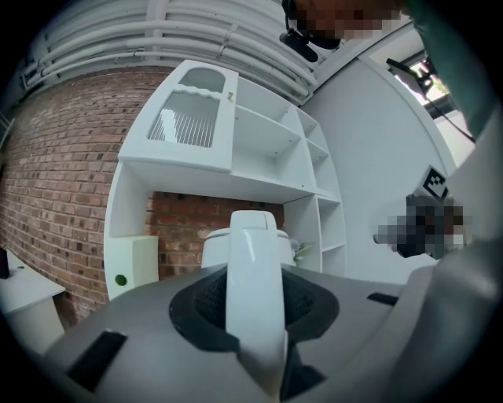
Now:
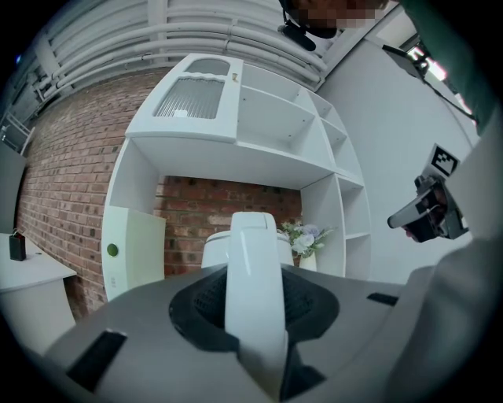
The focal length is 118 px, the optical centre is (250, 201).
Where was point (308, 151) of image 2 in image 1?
[292, 173]
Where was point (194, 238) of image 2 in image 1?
[185, 252]
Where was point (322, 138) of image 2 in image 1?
[306, 161]
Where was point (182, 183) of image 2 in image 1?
[172, 198]
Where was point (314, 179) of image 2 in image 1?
[296, 197]
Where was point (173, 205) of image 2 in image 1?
[163, 219]
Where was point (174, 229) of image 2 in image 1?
[165, 244]
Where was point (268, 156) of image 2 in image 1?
[257, 182]
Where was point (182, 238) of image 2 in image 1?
[173, 253]
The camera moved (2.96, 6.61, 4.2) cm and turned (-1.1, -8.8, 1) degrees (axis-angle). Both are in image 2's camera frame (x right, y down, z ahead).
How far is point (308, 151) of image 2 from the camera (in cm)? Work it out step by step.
Same point in image 1: (292, 173)
Lens distortion: too large to triangulate
Depth ≈ 54.8 cm
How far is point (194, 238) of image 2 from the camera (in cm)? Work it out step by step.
Same point in image 1: (185, 252)
Lens distortion: too large to triangulate
Depth ≈ 49.5 cm
